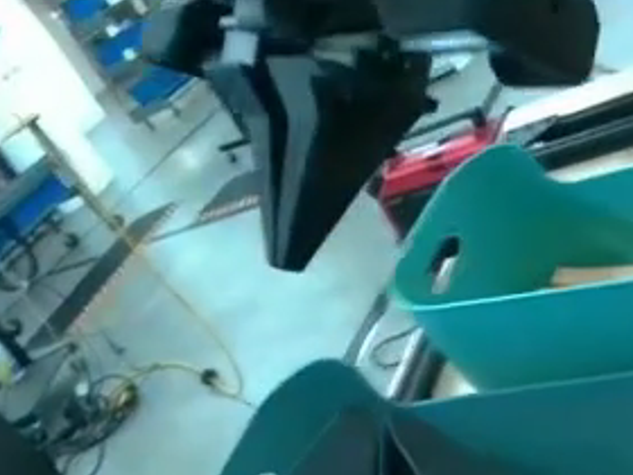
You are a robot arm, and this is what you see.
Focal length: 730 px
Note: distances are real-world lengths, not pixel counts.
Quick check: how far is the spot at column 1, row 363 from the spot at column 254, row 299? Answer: 135 cm
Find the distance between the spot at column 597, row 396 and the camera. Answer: 35 cm
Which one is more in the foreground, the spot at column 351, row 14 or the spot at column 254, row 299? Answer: the spot at column 351, row 14
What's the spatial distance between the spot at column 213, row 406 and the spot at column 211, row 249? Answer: 141 cm
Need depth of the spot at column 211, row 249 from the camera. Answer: 382 cm
